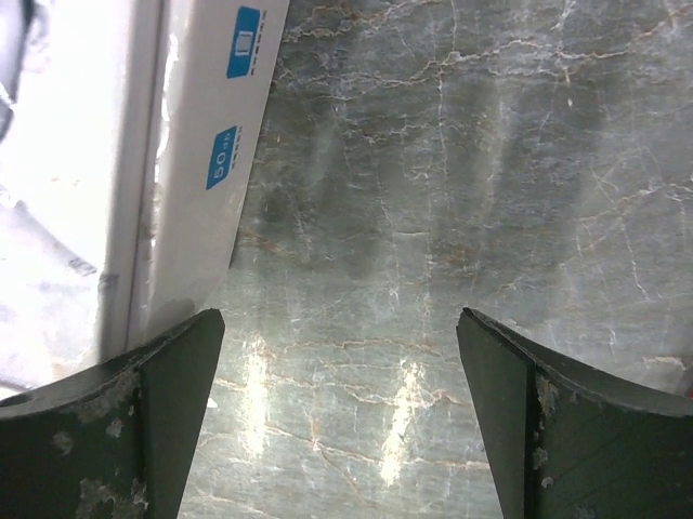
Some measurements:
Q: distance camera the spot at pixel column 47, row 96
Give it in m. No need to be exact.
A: 0.08m
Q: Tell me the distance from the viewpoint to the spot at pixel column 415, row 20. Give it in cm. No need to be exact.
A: 12cm
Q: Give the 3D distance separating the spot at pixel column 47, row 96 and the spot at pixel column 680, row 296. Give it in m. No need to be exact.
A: 0.19m
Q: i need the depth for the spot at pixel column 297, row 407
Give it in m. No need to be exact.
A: 0.20m
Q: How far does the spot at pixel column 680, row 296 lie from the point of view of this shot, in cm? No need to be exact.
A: 14cm
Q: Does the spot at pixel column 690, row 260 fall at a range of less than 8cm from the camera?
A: nope
